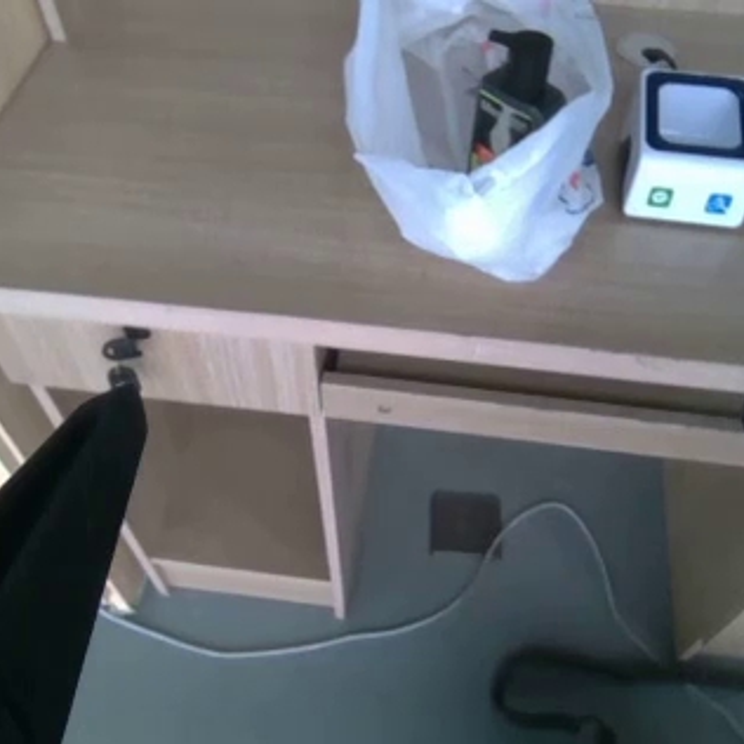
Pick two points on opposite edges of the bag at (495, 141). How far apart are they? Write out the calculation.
Real size ≈ 15.2 cm
Opposite edges: (354, 141), (589, 141)
Size in pixels = 589 - 354 = 235 px
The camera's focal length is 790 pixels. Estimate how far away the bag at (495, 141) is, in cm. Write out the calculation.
Distance from the camera = focal length × real size / size in pixels = 790 × 15.2 / 235 = 51.1 cm
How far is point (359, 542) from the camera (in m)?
1.180
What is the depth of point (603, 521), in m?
1.200
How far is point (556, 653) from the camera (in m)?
1.080
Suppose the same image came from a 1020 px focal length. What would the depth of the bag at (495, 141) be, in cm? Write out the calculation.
Distance from the camera = focal length × real size / size in pixels = 1020 × 15.2 / 235 = 66.0 cm
